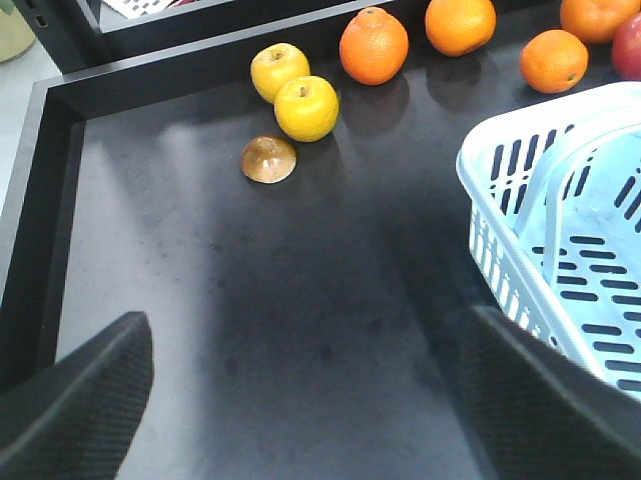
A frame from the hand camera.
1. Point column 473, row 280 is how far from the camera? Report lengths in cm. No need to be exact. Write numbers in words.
Fifty centimetres.
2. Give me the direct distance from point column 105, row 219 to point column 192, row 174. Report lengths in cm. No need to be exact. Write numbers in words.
Twelve centimetres.
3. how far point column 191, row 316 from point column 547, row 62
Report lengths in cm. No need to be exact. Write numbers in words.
Fifty centimetres.
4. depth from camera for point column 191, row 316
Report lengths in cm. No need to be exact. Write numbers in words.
Fifty-two centimetres.
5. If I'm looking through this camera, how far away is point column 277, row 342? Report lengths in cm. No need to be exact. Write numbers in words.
Forty-nine centimetres.
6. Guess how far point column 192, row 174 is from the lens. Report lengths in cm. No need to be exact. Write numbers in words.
Sixty-five centimetres.
